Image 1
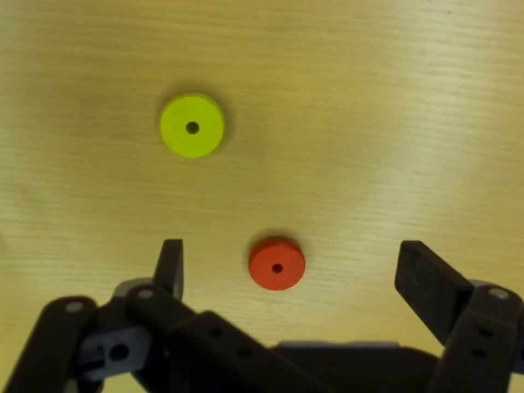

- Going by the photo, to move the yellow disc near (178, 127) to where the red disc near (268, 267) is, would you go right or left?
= right
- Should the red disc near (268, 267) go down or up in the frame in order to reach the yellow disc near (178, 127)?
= up
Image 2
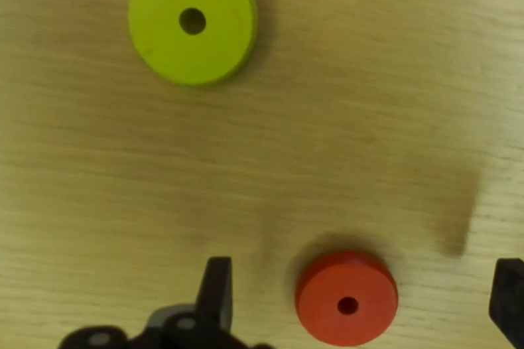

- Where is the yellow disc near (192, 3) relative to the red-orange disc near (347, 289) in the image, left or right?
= left
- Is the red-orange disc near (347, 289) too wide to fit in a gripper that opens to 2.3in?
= no
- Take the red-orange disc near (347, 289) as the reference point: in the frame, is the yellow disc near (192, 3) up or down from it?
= up
